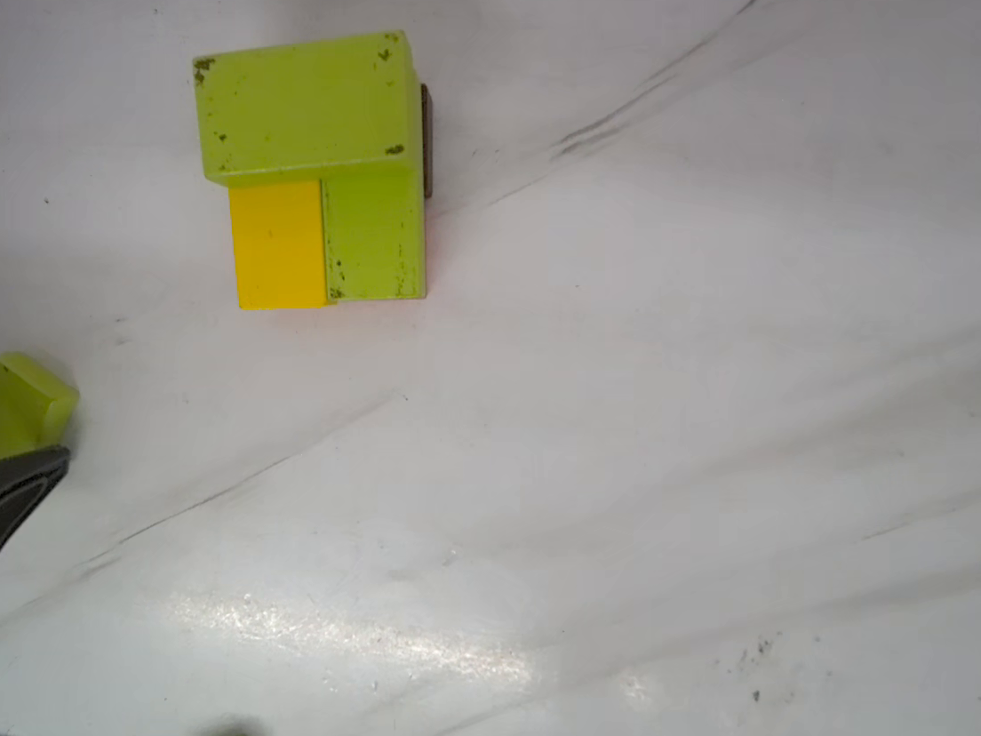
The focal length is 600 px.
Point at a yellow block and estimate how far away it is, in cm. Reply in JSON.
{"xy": [277, 244], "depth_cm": 18.8}
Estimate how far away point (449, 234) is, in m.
0.207
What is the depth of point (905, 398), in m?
0.195
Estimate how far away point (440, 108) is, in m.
0.199
